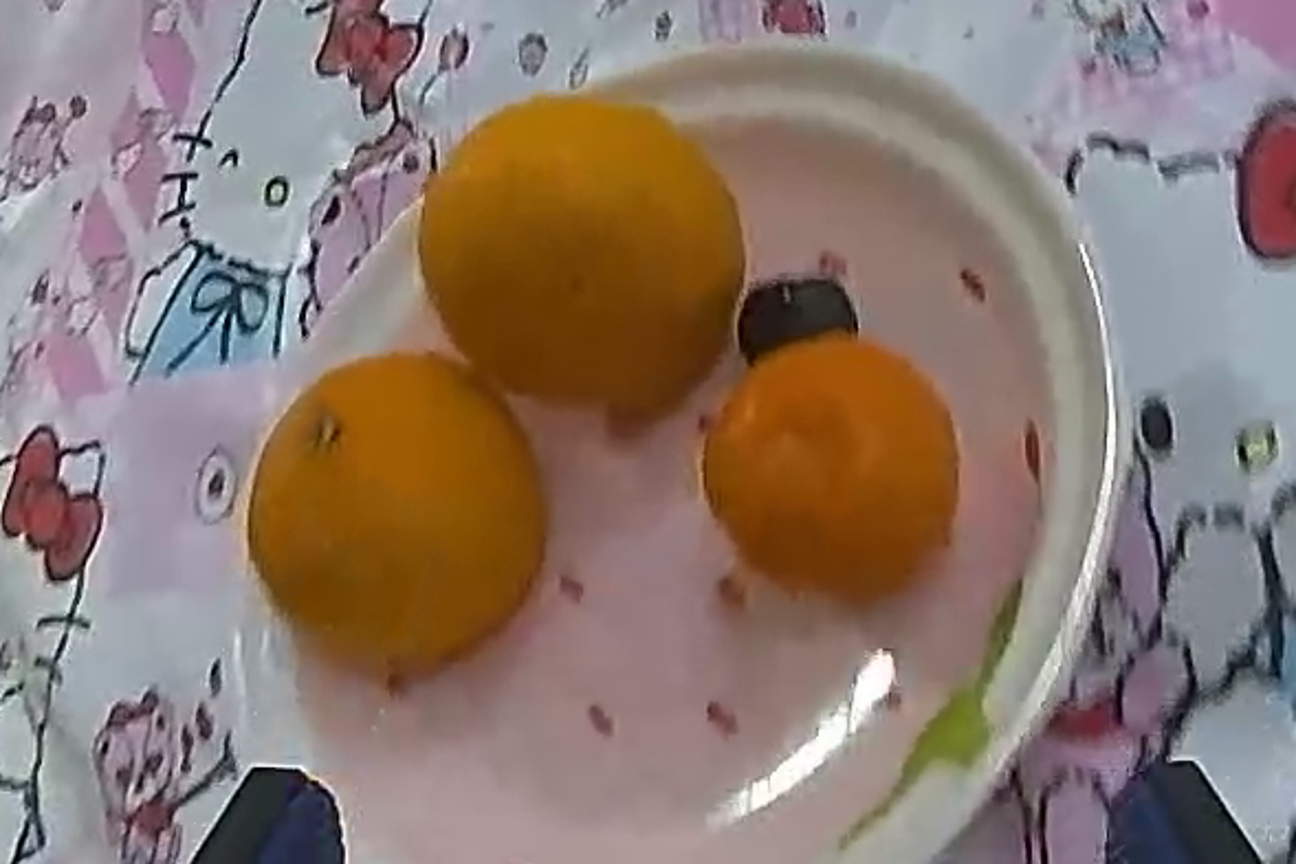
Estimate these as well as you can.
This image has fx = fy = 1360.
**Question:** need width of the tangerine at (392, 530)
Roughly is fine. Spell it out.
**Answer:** Six centimetres.

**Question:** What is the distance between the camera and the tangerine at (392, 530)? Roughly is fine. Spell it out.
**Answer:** Twenty-five centimetres.

